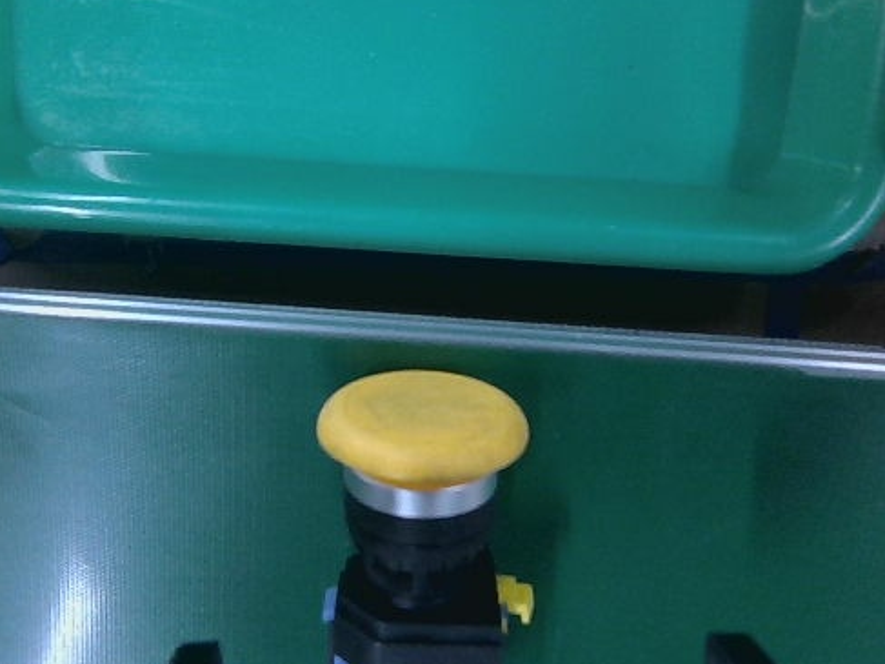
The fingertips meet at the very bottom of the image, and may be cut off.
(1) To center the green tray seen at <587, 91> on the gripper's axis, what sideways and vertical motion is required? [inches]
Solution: Move 1.6 inches to the right and 4.8 inches up.
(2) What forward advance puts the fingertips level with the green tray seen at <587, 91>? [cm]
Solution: That'd be 8.1 centimetres.
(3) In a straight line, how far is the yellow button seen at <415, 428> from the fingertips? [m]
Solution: I estimate 0.046 metres.
